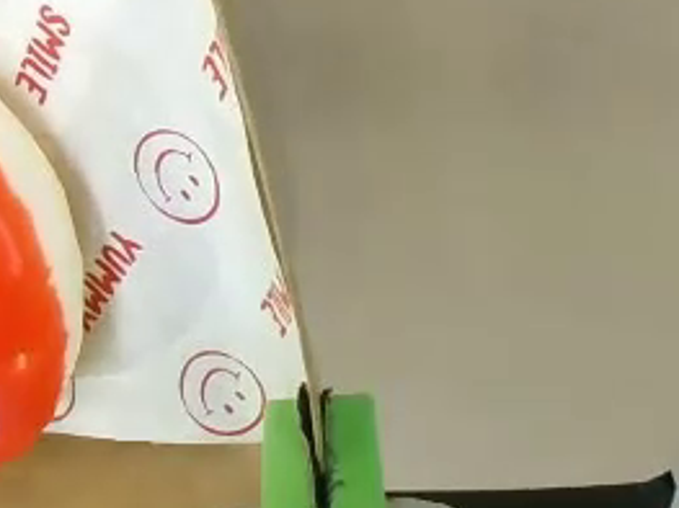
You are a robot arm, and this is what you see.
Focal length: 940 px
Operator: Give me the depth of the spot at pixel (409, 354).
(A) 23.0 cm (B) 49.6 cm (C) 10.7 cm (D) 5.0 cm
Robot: B
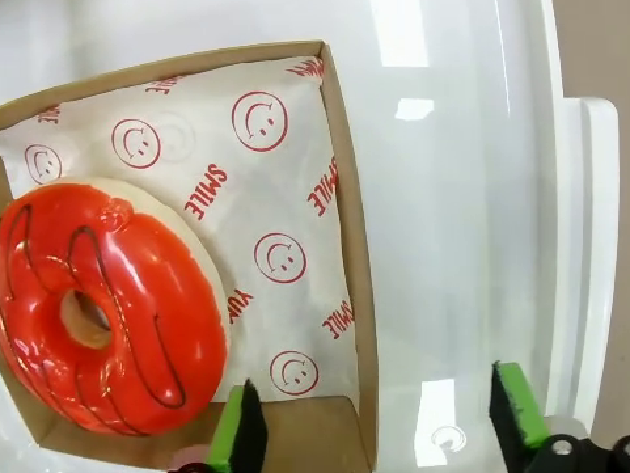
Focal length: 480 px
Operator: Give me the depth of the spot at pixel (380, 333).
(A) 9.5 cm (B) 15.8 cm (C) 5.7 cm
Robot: B
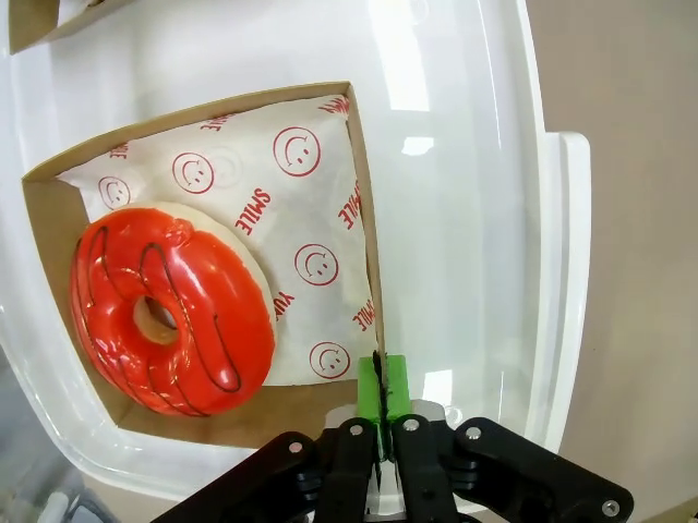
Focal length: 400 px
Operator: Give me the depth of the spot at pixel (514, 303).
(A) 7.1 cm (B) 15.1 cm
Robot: B
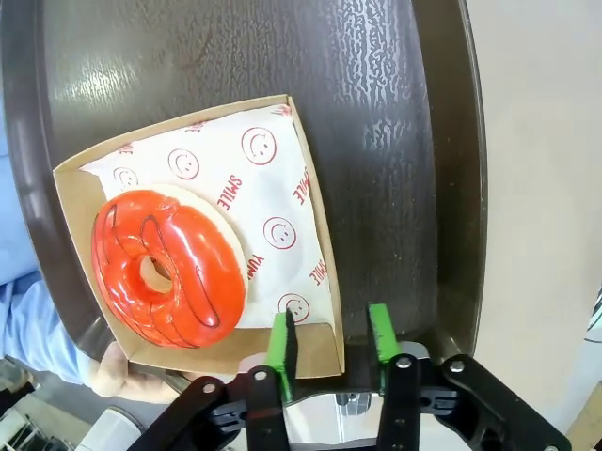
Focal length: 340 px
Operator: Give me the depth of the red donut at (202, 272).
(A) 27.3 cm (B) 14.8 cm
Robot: B
